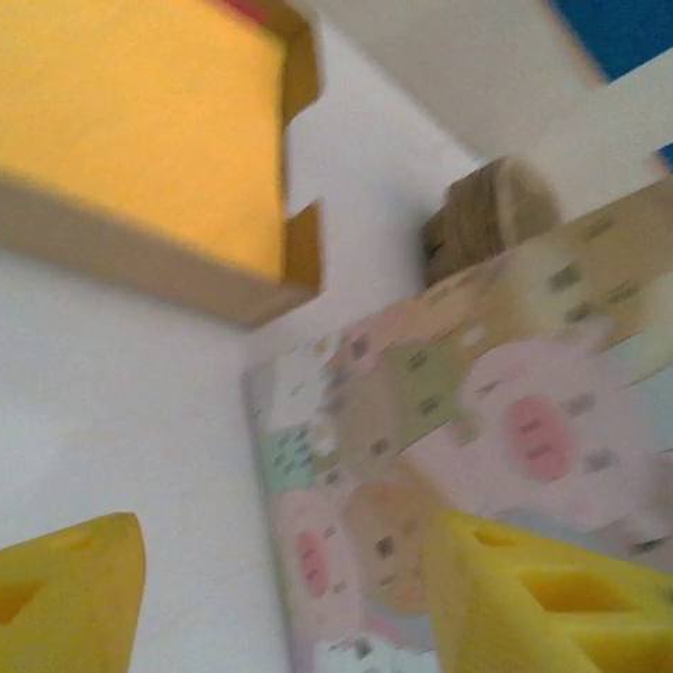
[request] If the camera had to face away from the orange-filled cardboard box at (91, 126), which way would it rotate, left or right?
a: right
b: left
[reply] a
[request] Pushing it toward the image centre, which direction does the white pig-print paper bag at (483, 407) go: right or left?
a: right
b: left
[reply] b
